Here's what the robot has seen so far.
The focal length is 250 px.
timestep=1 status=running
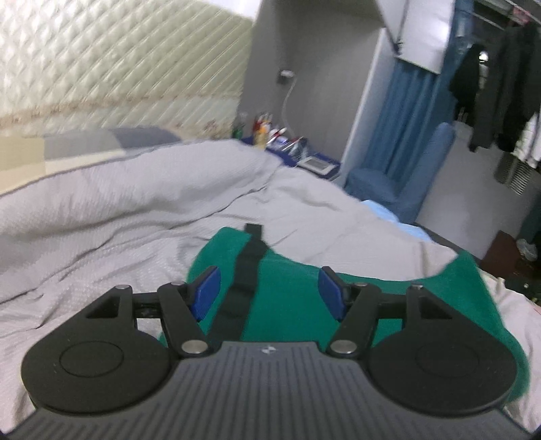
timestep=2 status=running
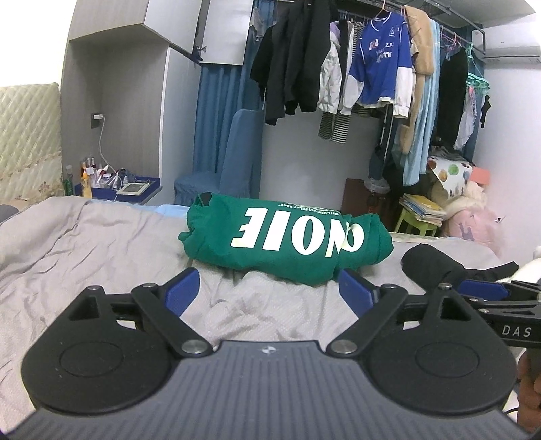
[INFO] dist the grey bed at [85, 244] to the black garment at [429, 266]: 0.964 metres
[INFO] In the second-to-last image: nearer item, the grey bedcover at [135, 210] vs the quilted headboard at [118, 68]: The grey bedcover
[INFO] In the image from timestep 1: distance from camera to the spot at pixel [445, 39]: 1.269 metres
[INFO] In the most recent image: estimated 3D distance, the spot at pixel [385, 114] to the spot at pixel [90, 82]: 1.832 metres
